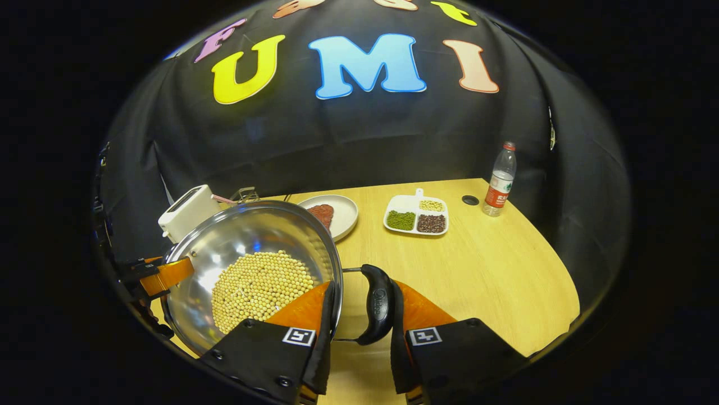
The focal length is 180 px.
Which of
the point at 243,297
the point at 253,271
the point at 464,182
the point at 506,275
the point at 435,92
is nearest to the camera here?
the point at 243,297

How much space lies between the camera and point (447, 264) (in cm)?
31.4

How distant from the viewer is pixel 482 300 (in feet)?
0.73

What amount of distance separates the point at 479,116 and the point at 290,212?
2.251 feet

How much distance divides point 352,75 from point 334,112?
15.7 cm

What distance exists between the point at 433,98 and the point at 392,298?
0.63 m

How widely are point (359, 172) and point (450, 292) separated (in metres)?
0.51

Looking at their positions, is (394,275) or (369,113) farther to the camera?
(369,113)

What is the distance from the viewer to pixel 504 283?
0.23 metres

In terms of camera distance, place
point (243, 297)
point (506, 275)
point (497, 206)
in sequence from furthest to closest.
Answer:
point (497, 206) > point (506, 275) > point (243, 297)

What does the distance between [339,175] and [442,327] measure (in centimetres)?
62.5

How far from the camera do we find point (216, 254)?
0.683 ft

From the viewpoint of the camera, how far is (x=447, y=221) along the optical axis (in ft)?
1.33

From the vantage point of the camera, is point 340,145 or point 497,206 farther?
point 340,145

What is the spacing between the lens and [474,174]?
2.009ft

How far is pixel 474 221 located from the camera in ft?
1.33

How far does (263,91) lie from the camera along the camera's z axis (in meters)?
0.42

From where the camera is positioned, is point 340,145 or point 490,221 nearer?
point 490,221

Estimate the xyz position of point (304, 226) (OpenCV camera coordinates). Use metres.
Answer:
(-0.066, 0.025, 0.202)

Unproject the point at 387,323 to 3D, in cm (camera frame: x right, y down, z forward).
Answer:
(1.6, 7.8, 8.6)

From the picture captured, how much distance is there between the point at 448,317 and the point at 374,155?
58.7cm

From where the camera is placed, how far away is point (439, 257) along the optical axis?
0.34 meters

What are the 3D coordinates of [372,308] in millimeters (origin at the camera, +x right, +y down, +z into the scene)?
(7, 71, 96)
